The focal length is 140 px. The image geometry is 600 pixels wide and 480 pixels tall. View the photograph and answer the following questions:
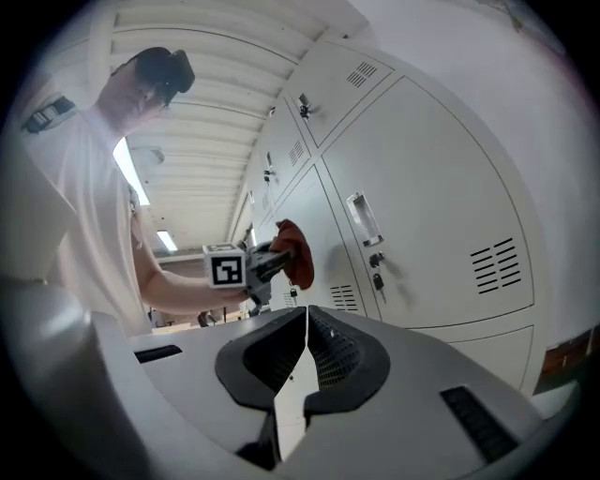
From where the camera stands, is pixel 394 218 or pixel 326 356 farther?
pixel 394 218

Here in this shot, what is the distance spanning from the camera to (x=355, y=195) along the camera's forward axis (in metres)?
0.303

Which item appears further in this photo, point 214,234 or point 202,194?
point 214,234

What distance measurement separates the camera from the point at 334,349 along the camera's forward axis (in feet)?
0.231

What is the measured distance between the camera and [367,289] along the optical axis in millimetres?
289

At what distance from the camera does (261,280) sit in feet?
0.889

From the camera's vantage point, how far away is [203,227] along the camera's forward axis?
312.7 centimetres

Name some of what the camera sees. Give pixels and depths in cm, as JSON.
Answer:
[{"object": "cloth", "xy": [302, 263], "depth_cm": 31.7}, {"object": "locker door", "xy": [423, 206], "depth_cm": 19.5}]

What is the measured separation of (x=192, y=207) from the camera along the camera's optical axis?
2.375 m

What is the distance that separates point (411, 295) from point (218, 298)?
0.377m

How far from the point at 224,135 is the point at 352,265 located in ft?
6.591

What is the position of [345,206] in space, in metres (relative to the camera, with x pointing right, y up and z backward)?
(0.104, 0.075, -0.327)

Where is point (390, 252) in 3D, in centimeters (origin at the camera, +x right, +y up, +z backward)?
(17.0, -2.8, -24.7)

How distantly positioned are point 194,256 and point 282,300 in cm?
437.5

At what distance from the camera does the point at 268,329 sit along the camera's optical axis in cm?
7.0

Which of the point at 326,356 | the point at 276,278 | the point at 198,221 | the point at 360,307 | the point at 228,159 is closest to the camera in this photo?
the point at 326,356

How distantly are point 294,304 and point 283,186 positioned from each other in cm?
47.7

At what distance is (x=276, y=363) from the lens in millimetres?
69
